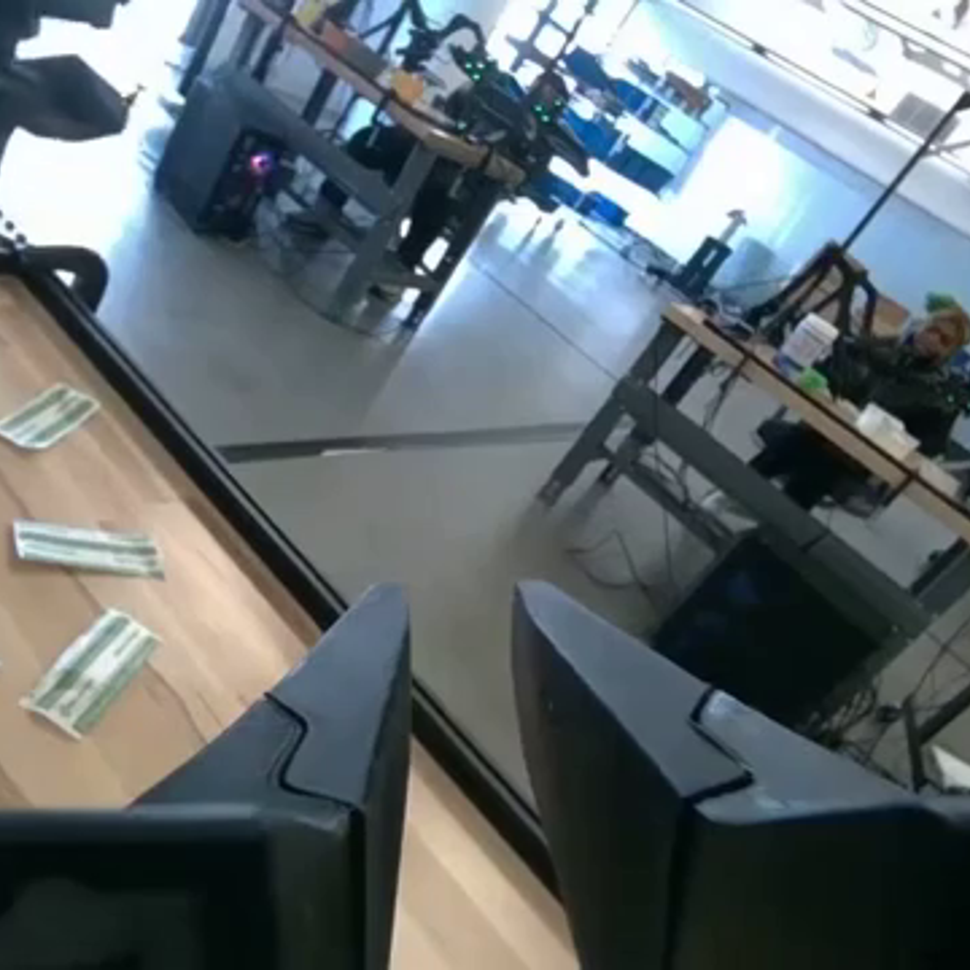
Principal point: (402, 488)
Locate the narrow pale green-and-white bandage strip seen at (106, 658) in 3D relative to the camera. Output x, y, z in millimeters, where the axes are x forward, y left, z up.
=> (456, 152, -94)
